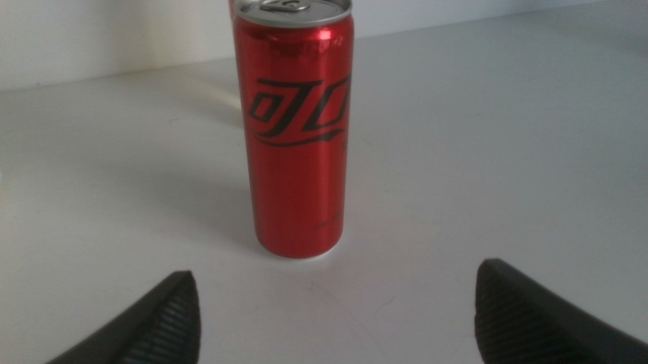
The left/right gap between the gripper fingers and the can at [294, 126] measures 1.7 cm left.
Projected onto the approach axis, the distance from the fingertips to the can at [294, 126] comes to 11.0 cm.
